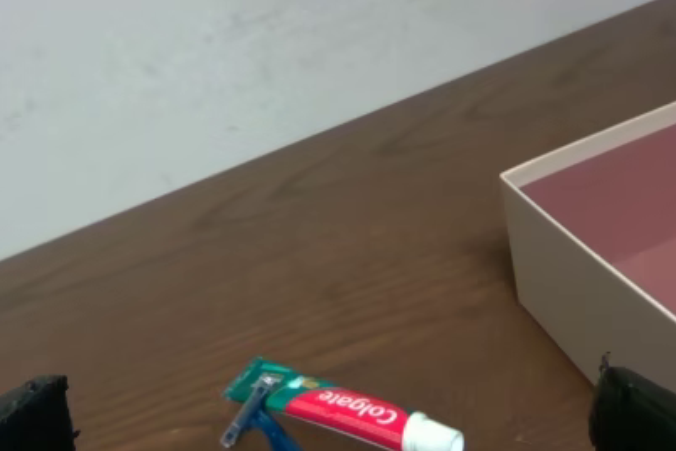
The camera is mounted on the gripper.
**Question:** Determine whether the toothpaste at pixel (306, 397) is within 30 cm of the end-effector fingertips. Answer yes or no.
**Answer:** Yes

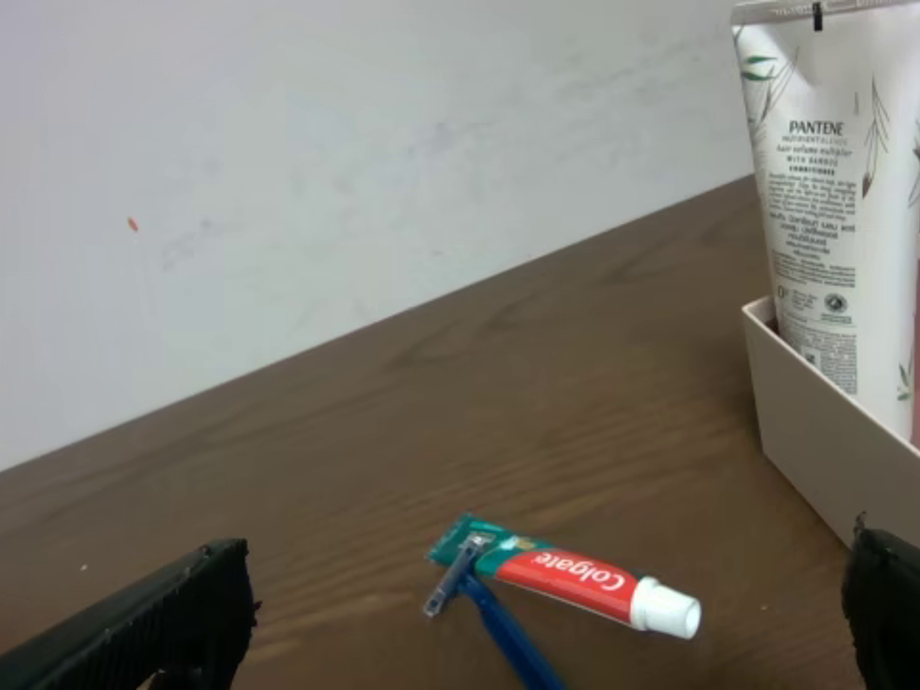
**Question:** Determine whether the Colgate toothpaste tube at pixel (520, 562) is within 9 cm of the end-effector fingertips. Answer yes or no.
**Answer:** No

